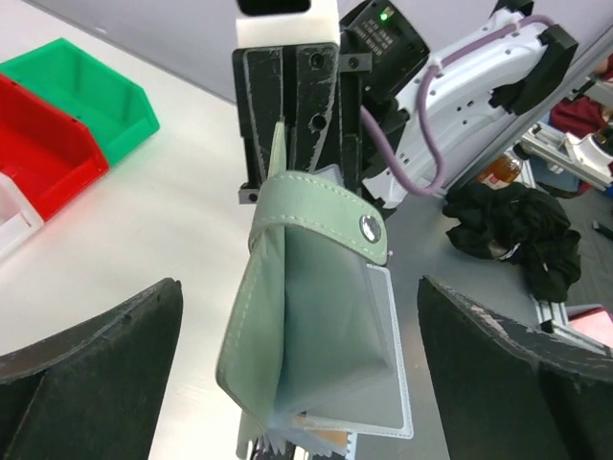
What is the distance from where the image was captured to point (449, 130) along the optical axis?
1.675ft

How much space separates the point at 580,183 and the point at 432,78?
58.13 inches

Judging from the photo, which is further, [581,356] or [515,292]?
[515,292]

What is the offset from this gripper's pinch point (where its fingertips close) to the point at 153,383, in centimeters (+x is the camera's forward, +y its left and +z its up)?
(-3.1, 4.1, -2.5)

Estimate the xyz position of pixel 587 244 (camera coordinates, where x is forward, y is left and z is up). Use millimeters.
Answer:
(3028, -2064, -110)

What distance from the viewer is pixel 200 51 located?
0.830m

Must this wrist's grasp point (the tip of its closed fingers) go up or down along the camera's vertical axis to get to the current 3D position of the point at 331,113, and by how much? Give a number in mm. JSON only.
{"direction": "up", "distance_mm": 81}

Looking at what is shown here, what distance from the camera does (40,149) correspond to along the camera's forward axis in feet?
1.897

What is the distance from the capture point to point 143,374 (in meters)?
0.111

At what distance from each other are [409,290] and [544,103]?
42.8 cm

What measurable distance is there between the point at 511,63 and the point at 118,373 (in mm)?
454

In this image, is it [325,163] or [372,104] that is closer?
[325,163]

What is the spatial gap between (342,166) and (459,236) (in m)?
0.660

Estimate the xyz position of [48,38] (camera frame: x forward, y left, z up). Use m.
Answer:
(0.712, 0.449, 0.332)

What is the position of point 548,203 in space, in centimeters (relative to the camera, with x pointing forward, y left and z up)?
(89.6, -52.5, 5.7)

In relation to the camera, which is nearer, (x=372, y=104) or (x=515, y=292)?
(x=372, y=104)

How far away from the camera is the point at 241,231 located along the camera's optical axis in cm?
65.1

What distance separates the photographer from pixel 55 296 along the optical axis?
1.582 ft

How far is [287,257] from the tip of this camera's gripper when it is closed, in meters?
0.028

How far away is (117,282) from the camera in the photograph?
0.522 meters

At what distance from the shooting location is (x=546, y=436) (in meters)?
0.070

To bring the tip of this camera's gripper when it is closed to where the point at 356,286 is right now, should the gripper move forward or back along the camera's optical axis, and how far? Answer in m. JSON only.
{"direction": "back", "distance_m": 0.027}

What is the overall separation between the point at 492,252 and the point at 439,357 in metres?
0.804

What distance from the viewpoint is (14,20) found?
2.313ft

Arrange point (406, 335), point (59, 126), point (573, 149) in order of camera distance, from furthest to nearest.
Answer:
point (573, 149)
point (406, 335)
point (59, 126)

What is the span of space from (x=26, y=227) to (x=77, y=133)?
13.9cm

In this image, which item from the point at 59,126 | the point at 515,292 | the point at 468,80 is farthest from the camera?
the point at 515,292
